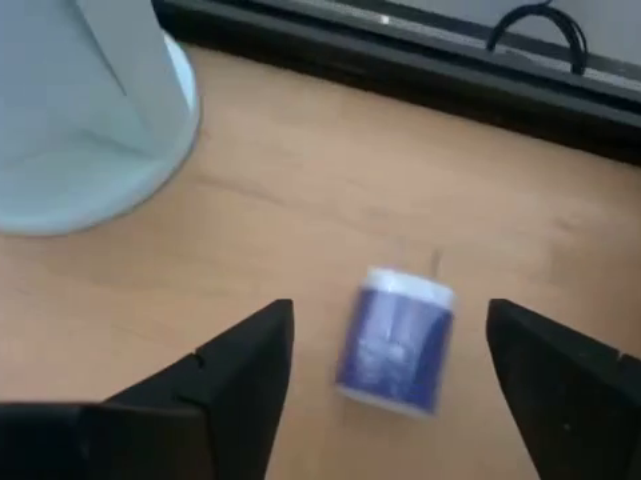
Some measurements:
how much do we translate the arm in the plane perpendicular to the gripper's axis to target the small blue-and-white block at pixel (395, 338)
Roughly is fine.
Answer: Move the gripper 3 millimetres right and 11 millimetres down.
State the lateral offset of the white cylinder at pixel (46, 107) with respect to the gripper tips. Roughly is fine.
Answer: I'd say 87 millimetres left.
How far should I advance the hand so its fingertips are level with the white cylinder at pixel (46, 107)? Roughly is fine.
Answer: Roughly 19 millimetres ahead of the tips.
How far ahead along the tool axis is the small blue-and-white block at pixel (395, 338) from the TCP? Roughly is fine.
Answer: About 7 millimetres.
